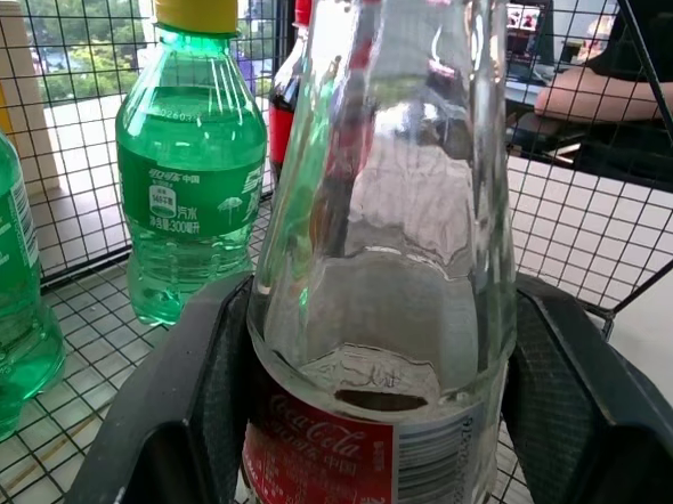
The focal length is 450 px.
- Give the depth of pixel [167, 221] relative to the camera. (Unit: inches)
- 7.0 in
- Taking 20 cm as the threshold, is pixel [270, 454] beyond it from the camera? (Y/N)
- N
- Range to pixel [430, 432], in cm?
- 6.5 cm
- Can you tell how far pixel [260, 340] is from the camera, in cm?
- 7.2 cm
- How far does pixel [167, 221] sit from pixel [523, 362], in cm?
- 14.7 cm
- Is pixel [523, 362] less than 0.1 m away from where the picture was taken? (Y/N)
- Y
